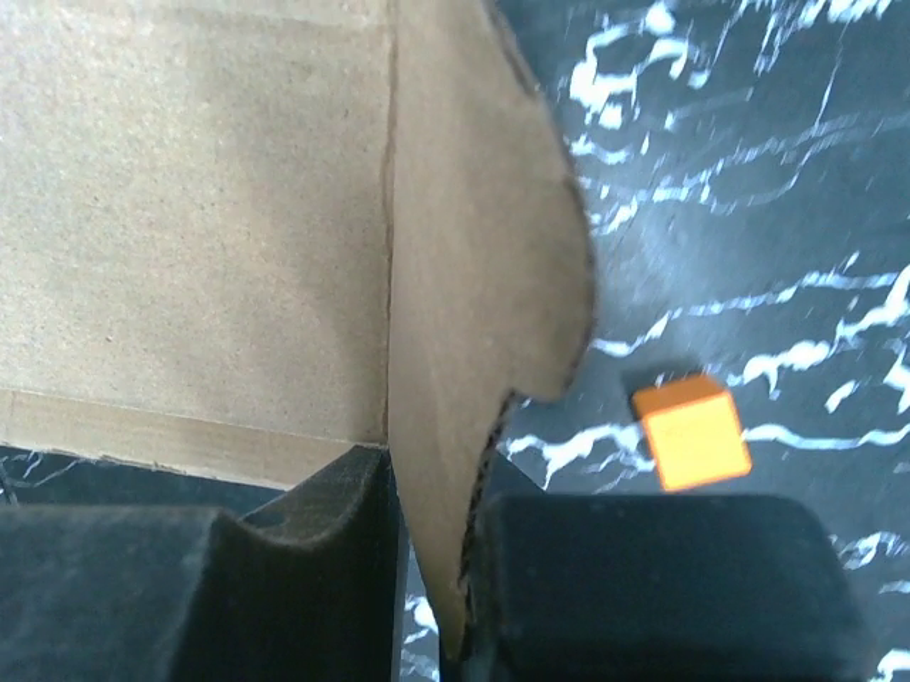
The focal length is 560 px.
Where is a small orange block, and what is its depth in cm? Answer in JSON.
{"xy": [690, 418], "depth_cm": 18.2}
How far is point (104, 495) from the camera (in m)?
0.270
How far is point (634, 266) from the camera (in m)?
0.204
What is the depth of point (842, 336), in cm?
19.6
